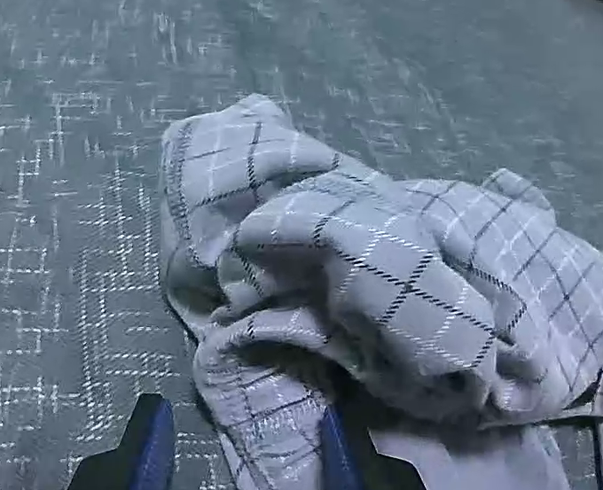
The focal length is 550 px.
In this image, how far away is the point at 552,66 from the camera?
42.6cm

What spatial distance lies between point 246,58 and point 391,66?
9.2 centimetres

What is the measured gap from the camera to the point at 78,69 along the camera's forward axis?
193 millimetres

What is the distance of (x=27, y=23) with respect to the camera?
0.20 metres

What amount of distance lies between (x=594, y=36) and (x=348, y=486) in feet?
2.29

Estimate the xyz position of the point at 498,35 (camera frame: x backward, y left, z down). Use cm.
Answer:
(-42.2, -17.2, -17.9)

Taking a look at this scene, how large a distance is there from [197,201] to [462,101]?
0.21 m

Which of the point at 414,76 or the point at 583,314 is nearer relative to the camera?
the point at 583,314

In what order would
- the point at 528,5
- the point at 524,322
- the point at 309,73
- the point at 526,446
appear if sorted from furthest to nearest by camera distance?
the point at 528,5, the point at 309,73, the point at 526,446, the point at 524,322

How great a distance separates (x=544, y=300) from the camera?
13.3cm

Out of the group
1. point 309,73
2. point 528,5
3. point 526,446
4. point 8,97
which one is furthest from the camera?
point 528,5

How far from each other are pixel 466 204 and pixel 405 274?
42 mm

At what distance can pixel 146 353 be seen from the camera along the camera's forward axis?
13.1 centimetres

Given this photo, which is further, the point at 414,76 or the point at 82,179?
the point at 414,76

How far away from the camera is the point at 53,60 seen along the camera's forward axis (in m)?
0.19

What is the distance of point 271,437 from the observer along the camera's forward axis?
11.9 centimetres

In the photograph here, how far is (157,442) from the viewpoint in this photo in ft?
0.31

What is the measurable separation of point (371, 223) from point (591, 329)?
0.244 feet

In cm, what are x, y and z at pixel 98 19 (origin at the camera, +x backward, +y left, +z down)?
(-22.2, 9.0, -10.4)

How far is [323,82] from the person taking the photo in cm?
24.9

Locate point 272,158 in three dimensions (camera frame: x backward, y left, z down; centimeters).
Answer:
(-13.5, 0.7, -2.2)

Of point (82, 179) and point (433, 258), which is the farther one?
point (82, 179)

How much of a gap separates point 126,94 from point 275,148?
0.09 metres
